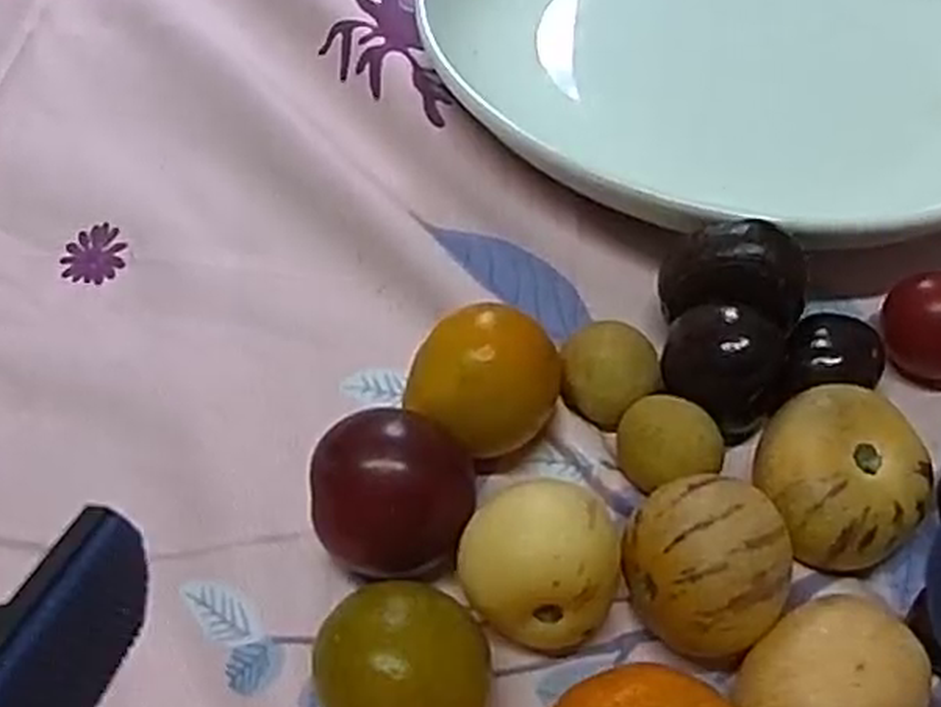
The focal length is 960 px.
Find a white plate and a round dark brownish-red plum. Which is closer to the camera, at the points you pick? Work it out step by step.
White plate: pixel (701, 38), depth ≈ 37.9 cm
Round dark brownish-red plum: pixel (388, 484), depth ≈ 21.0 cm
Depths: 21.0 < 37.9
Closer: round dark brownish-red plum
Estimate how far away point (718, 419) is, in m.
0.24
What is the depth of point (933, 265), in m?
0.30
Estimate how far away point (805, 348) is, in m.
0.25
